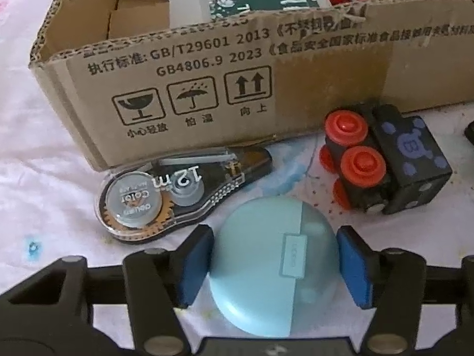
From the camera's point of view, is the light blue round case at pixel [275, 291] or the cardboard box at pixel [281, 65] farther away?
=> the cardboard box
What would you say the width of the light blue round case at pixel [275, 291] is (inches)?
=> 1.9 in
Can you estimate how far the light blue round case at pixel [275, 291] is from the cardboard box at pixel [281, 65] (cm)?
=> 8.9 cm
